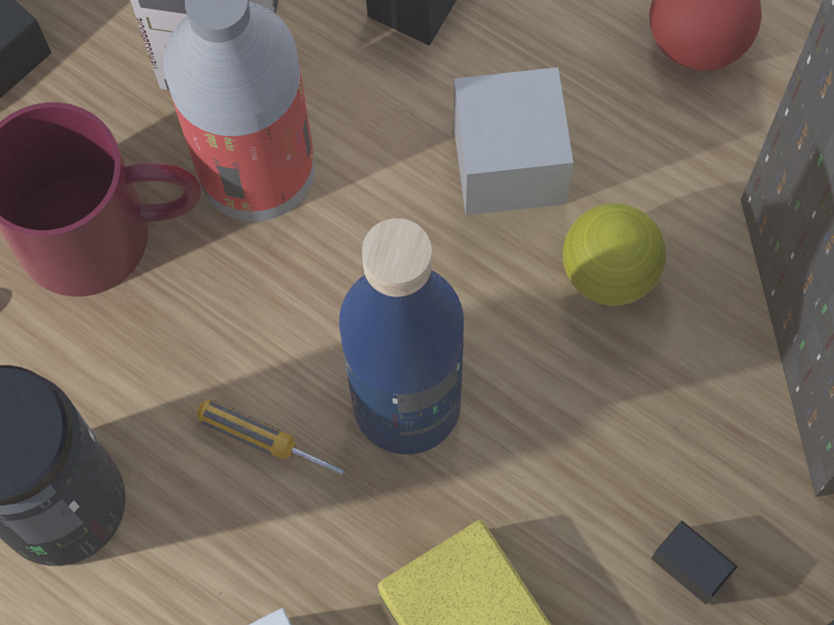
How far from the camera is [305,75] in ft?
3.410

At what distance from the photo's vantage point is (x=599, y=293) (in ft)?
3.129

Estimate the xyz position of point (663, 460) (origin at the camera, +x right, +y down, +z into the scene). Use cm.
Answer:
(13.5, 8.1, 95.9)

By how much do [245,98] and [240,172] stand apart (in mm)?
76

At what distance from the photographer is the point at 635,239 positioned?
3.092 feet

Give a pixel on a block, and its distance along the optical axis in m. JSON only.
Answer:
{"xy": [694, 562], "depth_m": 0.916}

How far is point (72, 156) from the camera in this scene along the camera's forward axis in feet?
3.251

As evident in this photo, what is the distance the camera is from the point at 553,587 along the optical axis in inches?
36.88

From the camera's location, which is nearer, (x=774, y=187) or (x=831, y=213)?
(x=831, y=213)

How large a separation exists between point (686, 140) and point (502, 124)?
12.5 centimetres

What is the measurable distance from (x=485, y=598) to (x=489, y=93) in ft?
0.906

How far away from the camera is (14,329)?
989 mm

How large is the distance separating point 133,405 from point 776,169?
0.372 meters

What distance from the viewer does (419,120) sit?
102.8 centimetres

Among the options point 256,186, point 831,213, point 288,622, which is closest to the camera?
point 831,213

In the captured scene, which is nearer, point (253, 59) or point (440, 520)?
point (253, 59)

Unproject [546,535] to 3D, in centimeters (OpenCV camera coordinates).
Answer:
(7.0, 12.0, 94.6)

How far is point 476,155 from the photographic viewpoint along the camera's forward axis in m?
0.957

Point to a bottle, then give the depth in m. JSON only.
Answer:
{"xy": [241, 107], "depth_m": 0.877}
